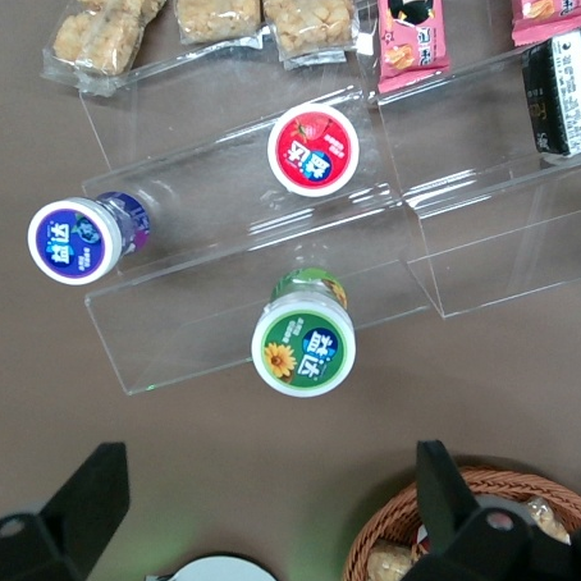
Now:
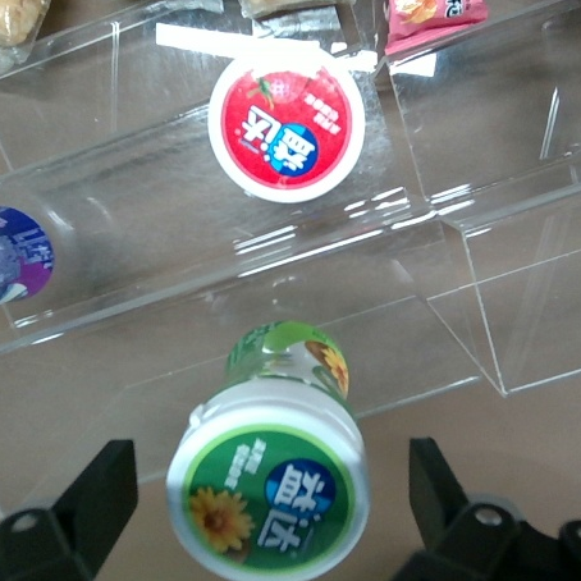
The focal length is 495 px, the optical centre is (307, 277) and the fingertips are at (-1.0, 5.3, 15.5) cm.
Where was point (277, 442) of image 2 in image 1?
[309, 319]
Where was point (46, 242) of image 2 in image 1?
[146, 216]
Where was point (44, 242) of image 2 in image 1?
[145, 216]
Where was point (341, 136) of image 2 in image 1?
[344, 158]
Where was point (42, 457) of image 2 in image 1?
[151, 352]
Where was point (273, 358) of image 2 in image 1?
[303, 285]
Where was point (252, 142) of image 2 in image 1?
[293, 161]
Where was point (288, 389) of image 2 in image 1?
[313, 295]
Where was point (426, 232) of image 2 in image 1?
[396, 214]
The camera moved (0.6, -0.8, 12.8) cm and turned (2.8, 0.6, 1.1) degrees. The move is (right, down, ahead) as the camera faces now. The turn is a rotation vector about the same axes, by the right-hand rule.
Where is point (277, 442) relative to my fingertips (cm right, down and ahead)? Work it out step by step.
Match in image 1: (309, 319)
Lens distortion: small
Without the rotation = (309, 319) rotated by (-2.8, -0.6, -1.1) degrees = (305, 343)
Parallax in y = 343 − 442 = -99 px
Pixels from centre = 343 − 277 = 66 px
Depth = (focal length × move down − pixels from centre × move ahead) ÷ parallax = (495 × (-0.8) − 66 × 12.8) ÷ (-99) = (-396 − 844.8) ÷ (-99) = -1240.8 ÷ (-99) = 12.5 cm
Right of the camera = (x − centre x) × depth ÷ focal length = (277 − 307) × 12.5 ÷ 495 = -0.8 cm
Down from the camera = (y − centre y) × depth ÷ focal length = (442 − 277) × 12.5 ÷ 495 = 4.2 cm
Offset = (right, down, depth) − fingertips = (-0.8, 4.2, 12.5) − (-1.0, 5.3, 15.5) = (0.2, -1.1, -3.0) cm
Would closing now pinch that exact spot? maybe
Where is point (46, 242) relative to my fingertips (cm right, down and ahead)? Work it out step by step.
Match in image 1: (146, 216)
Lens distortion: small
Without the rotation = (146, 216) rotated by (-2.8, -0.6, -1.1) degrees = (140, 243)
Parallax in x = 140 − 46 = 94 px
Pixels from centre = 140 − 307 = -167 px
Depth = (focal length × move right − pixels from centre × move ahead) ÷ parallax = (495 × 0.6 − (-167) × 12.8) ÷ 94 = (297 − (-2137.6)) ÷ 94 = 2434.6 ÷ 94 = 25.9 cm
Right of the camera = (x − centre x) × depth ÷ focal length = (46 − 307) × 25.9 ÷ 495 = -13.7 cm
Down from the camera = (y − centre y) × depth ÷ focal length = (242 − 277) × 25.9 ÷ 495 = -1.8 cm
Offset = (right, down, depth) − fingertips = (-13.7, -1.8, 25.9) − (-1.0, 5.3, 15.5) = (-12.7, -7.1, 10.4) cm
Would closing now pinch that exact spot? no
